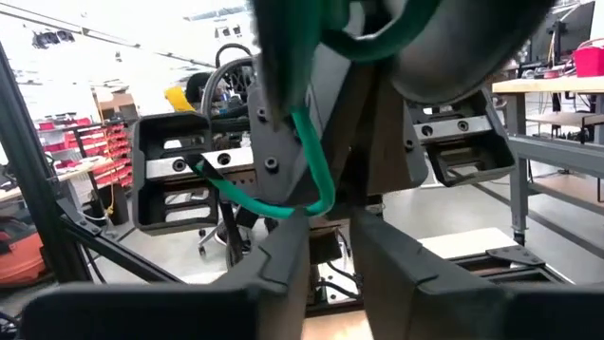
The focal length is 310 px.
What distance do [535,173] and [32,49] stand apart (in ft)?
16.651

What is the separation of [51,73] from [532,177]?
4961 millimetres

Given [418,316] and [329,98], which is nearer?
[418,316]

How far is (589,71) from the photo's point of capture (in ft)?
3.757

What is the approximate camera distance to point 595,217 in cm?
208.5

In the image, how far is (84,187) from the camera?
10.976 feet

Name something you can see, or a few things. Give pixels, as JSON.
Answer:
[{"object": "teal-green strand", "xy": [312, 161]}]

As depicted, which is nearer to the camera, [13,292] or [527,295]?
[527,295]

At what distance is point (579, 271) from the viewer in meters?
1.609

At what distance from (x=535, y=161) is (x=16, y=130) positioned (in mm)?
2154

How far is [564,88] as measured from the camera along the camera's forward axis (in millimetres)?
1239

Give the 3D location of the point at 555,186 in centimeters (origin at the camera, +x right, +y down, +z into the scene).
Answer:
(133.1, 8.8, 160.5)

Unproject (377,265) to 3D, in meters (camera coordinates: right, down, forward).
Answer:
(0.020, 0.025, 0.082)

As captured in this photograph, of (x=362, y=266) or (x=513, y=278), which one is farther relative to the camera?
(x=513, y=278)

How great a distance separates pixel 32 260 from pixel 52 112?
2.160 meters

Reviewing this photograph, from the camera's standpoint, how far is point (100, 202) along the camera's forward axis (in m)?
3.322

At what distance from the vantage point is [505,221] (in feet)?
7.473

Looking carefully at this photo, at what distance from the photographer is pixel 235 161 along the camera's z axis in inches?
5.69
